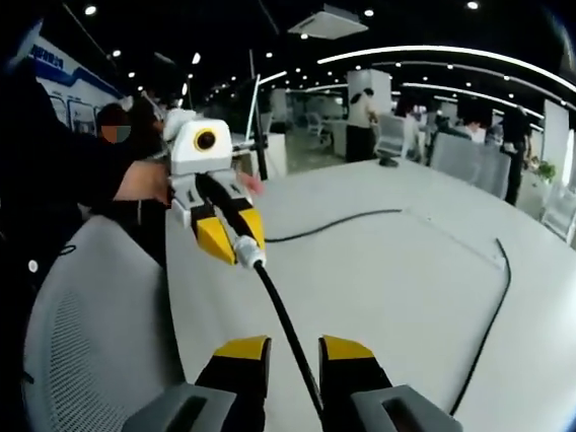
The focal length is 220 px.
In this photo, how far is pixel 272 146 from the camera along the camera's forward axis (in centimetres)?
212.1

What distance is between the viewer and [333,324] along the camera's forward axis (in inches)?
10.04

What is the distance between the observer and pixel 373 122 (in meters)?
3.134

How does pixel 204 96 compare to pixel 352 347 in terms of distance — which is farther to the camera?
pixel 204 96

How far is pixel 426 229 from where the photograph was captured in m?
0.441

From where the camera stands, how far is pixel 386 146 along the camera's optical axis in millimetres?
2614

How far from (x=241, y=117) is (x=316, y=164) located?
3.240 metres

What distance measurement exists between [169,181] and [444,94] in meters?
5.952

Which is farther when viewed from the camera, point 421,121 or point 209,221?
point 421,121

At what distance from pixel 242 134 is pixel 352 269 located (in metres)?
0.614

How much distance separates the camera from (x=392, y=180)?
0.754m

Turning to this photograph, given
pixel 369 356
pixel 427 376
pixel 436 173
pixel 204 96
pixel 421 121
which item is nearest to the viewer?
pixel 369 356

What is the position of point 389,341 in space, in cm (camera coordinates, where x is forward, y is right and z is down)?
(21.8, 13.2, 15.7)

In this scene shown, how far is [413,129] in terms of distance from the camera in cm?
249.9

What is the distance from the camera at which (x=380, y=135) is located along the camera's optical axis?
104.85 inches

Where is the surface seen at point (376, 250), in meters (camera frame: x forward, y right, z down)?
(0.386, 0.171, 0.065)

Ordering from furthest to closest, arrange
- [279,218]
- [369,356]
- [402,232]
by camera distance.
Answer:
[279,218], [402,232], [369,356]

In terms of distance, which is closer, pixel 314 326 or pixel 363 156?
pixel 314 326

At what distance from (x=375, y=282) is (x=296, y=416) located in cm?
23.5

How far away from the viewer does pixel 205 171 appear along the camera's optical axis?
25.1cm

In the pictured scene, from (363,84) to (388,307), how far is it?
6.186 m

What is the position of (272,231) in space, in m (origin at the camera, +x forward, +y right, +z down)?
(0.468, -0.034, 0.034)

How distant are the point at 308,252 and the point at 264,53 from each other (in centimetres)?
537.9
